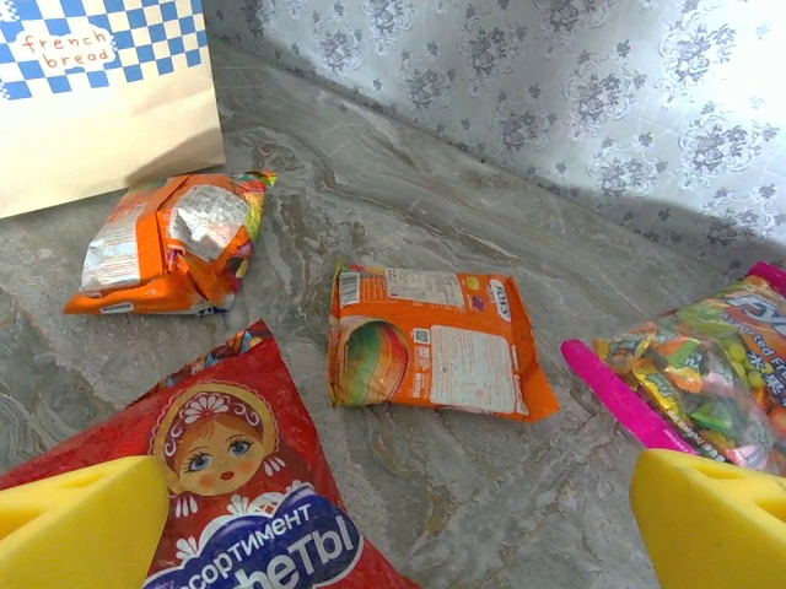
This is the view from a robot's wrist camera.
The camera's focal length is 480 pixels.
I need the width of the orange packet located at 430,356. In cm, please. 15.6cm
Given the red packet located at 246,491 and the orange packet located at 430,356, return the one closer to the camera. the red packet
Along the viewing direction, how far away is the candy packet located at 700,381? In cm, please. 34.0cm
